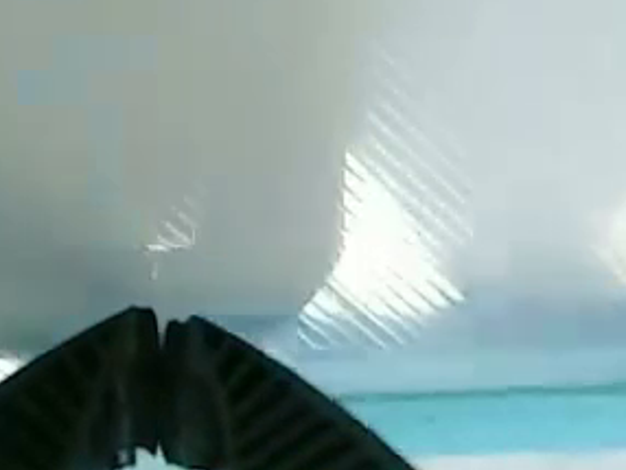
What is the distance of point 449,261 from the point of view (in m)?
0.13

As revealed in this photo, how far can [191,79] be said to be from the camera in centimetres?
12.0

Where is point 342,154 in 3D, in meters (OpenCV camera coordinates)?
(0.004, -0.010, 0.125)

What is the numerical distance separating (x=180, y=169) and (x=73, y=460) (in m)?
0.04

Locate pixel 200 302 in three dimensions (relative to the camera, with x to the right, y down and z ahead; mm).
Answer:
(-15, 9, 127)

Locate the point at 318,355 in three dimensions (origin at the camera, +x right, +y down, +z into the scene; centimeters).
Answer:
(0.1, 1.6, 13.2)

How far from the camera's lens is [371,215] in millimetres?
128

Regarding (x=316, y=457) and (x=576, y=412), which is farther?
(x=576, y=412)

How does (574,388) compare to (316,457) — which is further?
(574,388)

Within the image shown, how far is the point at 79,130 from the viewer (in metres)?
0.12

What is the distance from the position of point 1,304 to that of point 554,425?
0.251ft

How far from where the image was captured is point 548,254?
0.13 meters

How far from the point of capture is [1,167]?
0.388 ft

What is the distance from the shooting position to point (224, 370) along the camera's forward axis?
11.7 cm

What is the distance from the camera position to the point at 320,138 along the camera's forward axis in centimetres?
12.4

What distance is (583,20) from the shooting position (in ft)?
0.41

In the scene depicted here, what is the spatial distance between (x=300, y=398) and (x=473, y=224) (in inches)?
1.38

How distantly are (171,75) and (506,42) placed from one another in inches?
1.65

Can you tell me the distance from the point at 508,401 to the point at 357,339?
0.91 inches
